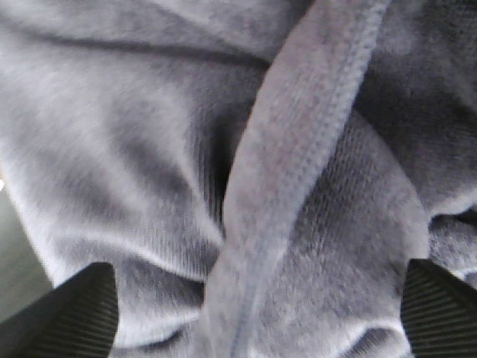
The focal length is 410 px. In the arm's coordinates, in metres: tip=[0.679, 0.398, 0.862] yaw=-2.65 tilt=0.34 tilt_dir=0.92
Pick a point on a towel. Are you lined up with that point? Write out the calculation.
Towel: pixel (344, 252)
Spot straight below the gripper: (258, 291)
Offset right in the image ≈ 0.022 m
Offset up in the image ≈ 0.001 m
Image right, in the arm's axes = (cos(yaw), sin(yaw)) = (cos(-2.65), sin(-2.65)) = (-0.882, -0.472)
Image up, in the arm's axes = (-sin(yaw), cos(yaw)) = (0.472, -0.882)
Move = offset right × image right + offset up × image up = 0.022 × (-0.882, -0.472) + 0.001 × (0.472, -0.882) = (-0.019, -0.011) m
Goal = tip + move = (0.679, 0.398) + (-0.019, -0.011) = (0.660, 0.387) m
Distance to move = √((-0.019)² + (-0.011)²) = 0.022 m
Lined up (within 0.02 m)? 0.022 ≥ 0.02, so no
